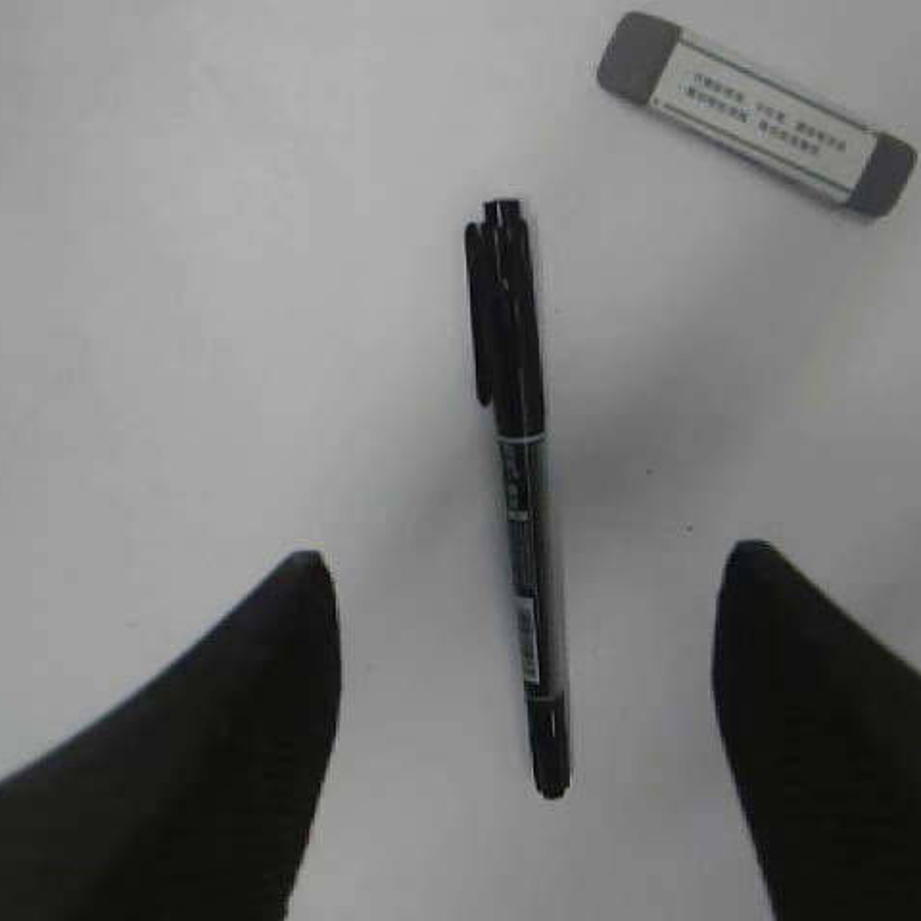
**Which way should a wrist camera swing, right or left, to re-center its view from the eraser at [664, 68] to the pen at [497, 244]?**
Left

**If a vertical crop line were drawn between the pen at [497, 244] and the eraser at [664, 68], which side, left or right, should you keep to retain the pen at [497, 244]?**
Left

